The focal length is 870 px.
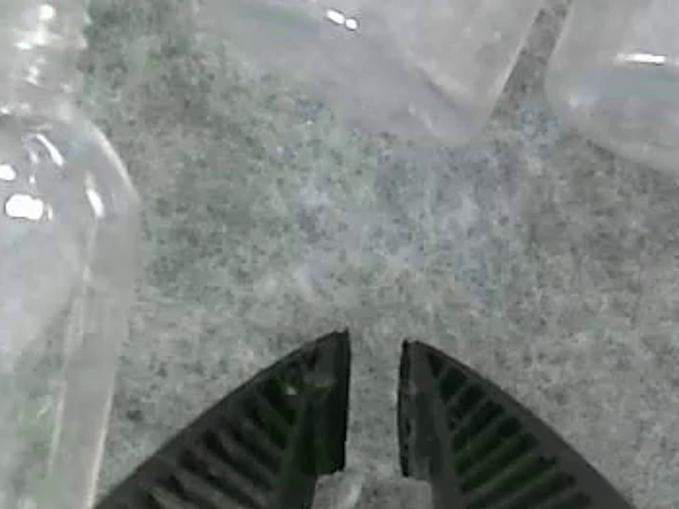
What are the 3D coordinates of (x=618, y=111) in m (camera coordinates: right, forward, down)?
(0.047, 0.143, -0.024)

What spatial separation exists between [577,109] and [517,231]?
0.076 ft

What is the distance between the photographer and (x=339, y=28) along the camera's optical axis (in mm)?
142

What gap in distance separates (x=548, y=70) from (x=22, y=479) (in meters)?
0.104

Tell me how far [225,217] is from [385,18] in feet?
0.137

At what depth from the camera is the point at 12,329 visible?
139 mm

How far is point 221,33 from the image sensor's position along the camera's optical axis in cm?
14.2

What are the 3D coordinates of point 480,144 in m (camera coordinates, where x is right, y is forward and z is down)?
(0.023, 0.143, -0.018)

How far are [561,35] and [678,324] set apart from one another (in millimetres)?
53

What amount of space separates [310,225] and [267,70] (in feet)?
0.085

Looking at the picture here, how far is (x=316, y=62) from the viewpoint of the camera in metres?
0.142

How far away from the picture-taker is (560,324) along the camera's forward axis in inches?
5.59

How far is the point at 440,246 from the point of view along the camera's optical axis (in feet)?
0.465

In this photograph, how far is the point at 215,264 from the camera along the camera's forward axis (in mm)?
141

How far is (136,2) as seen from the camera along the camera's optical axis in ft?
0.465

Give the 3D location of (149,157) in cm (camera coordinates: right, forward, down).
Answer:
(-2.9, 14.1, -1.5)

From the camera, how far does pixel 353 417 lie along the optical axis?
0.460 feet

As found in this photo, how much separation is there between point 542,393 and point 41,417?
7.8cm
